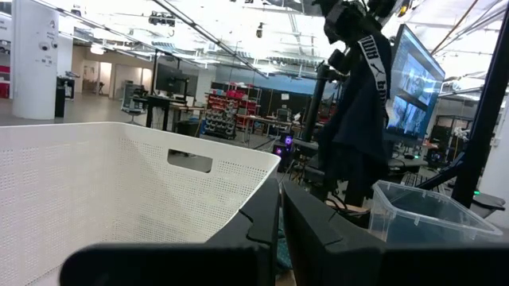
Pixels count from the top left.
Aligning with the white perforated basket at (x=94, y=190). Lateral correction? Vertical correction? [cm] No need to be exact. left 26; down 14
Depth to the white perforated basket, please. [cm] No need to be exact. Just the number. 39
